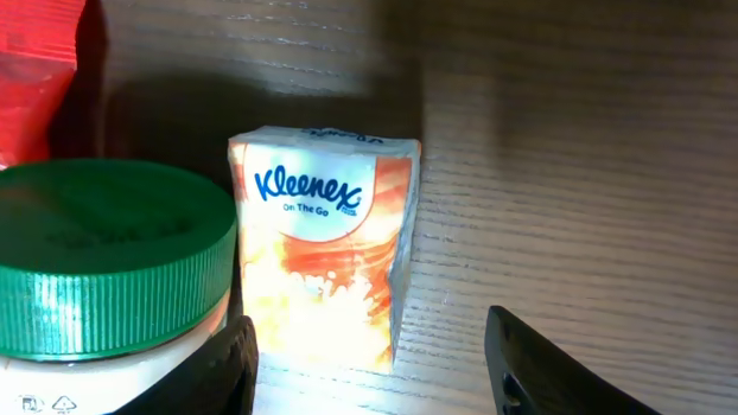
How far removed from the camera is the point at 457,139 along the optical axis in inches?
4.88

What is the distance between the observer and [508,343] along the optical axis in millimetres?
75

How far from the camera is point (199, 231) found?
0.335 ft

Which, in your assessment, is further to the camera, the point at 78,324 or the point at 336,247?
the point at 336,247

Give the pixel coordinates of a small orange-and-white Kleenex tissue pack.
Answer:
[324,248]

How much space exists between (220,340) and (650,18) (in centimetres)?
14.0

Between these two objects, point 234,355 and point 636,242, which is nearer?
point 234,355

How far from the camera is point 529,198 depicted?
5.13 inches

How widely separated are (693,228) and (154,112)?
186mm

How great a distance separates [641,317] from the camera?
146mm

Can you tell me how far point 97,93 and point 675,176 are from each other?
0.191m

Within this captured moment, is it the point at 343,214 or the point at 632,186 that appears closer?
the point at 343,214

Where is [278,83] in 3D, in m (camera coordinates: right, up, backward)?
(-0.029, 0.039, -0.120)

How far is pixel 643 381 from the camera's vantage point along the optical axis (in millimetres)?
158

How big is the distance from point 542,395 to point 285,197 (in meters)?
0.073

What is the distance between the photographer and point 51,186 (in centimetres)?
10.3

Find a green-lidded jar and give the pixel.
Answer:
[99,272]

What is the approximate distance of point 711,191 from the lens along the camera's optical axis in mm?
127

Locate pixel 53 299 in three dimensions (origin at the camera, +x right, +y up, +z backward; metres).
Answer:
(-0.067, -0.019, -0.080)
